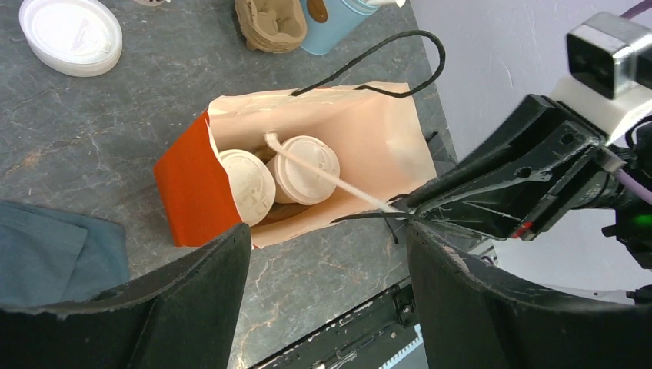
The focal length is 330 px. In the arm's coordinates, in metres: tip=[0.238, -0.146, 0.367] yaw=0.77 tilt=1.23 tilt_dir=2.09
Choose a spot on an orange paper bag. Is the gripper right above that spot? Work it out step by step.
Orange paper bag: pixel (363, 122)
Going straight down, the gripper lands at: (171, 259)
Gap right in the image ≈ 0.162 m
Gap up in the image ≈ 0.159 m
Image right, in the arm's axes = (cos(yaw), sin(yaw)) = (cos(0.77), sin(0.77)) = (0.718, 0.696)
Image up, in the arm's axes = (-sin(yaw), cos(yaw)) = (-0.696, 0.718)
Move = gap right × image right + gap up × image up = 0.162 × (0.718, 0.696) + 0.159 × (-0.696, 0.718) = (0.006, 0.227) m
Target = tip + move = (0.238, -0.146) + (0.006, 0.227) = (0.244, 0.081) m
Distance to move = √(0.006² + 0.227²) = 0.227 m
Lined up (within 0.02 m)? 0.227 ≥ 0.02, so no
